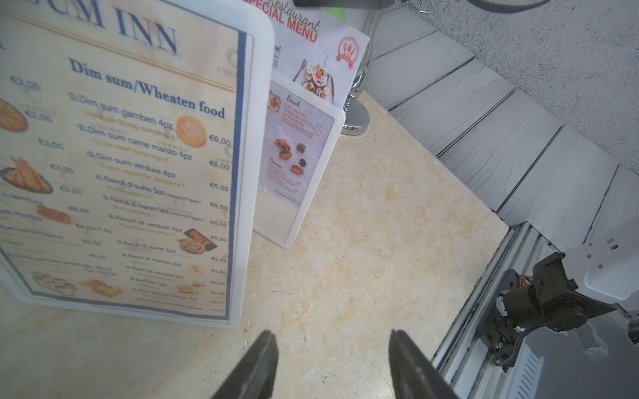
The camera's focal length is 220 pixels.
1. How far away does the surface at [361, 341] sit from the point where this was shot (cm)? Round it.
Depth: 33 centimetres.
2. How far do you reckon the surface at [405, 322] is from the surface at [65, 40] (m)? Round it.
My estimate is 0.44 metres.
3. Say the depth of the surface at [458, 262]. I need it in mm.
It's 474 millimetres away.
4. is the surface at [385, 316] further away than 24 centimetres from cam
Yes
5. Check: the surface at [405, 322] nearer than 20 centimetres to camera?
No
